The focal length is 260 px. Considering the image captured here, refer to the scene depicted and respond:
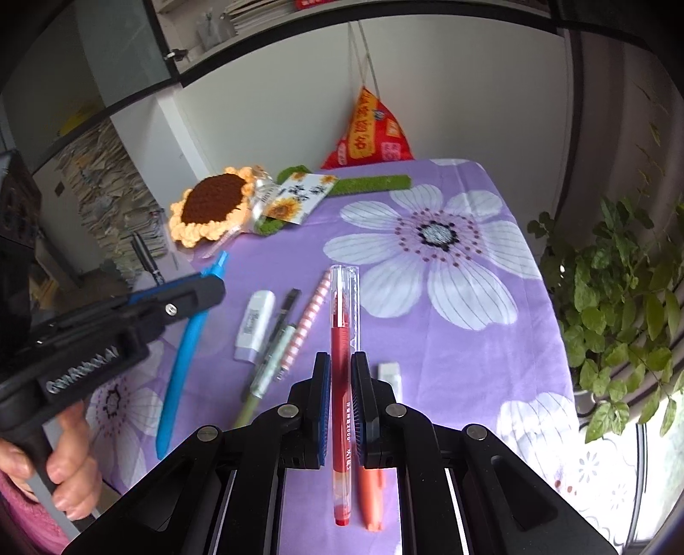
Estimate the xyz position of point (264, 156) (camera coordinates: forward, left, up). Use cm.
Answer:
(64.5, 21.0, 37.6)

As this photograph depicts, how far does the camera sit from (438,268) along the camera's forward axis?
0.25 m

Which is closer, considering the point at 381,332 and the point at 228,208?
the point at 381,332

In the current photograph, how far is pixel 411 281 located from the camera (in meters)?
0.25

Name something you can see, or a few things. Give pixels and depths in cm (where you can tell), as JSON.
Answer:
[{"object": "leafy plant", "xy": [616, 308]}, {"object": "sunflower card", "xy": [299, 201], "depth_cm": 35.3}, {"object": "white eraser", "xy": [391, 376]}, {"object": "green pen", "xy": [267, 372], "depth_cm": 21.5}, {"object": "pink striped pen", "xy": [306, 320], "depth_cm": 24.2}, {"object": "red pen", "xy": [341, 342], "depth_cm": 12.2}]

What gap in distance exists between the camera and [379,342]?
0.717 ft

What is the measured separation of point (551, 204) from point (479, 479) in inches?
34.83

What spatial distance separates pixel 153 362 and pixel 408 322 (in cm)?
30.3

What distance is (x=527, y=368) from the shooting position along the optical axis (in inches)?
6.51

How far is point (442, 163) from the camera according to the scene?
1.280 feet

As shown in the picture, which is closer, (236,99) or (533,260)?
(533,260)

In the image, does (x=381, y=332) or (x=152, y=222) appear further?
(x=152, y=222)

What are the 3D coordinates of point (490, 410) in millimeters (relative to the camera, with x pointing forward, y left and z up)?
(156, -110, -87)

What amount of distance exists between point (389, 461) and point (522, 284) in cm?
22.9

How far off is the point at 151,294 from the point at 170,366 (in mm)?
204

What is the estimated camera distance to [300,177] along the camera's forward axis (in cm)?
39.0

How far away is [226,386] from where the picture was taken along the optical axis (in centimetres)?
22.2

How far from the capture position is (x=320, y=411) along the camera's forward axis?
0.08m
